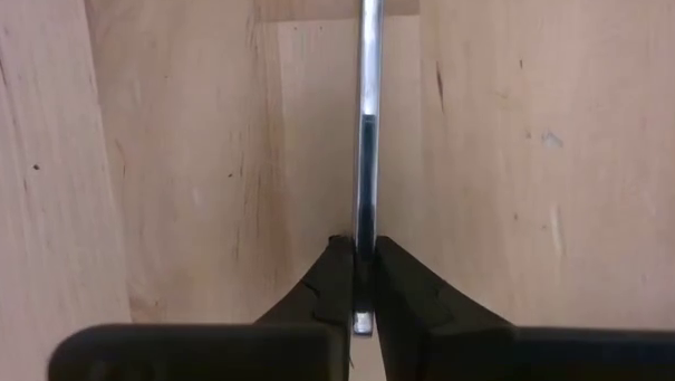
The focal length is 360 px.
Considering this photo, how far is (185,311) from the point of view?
0.10m

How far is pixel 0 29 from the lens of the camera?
91mm

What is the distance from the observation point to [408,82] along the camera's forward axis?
9.9cm

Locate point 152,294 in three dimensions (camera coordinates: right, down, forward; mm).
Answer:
(-54, 30, 103)

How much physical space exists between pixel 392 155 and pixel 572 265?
0.07 metres

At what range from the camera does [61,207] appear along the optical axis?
0.10 m

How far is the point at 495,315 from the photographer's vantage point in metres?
0.06

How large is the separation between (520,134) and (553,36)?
0.091 ft

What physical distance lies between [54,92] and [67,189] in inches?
1.03

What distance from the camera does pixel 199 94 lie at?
0.10 metres

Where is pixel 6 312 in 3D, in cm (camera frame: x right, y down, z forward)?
(-9.5, 3.5, 10.1)

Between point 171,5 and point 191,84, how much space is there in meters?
0.02

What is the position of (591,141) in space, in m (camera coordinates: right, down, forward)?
(0.073, -0.014, 0.104)

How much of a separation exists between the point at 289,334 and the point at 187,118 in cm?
7.9

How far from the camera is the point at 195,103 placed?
96 millimetres

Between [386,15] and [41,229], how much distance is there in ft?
0.37

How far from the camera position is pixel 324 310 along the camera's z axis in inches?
2.45

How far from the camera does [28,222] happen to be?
0.10m
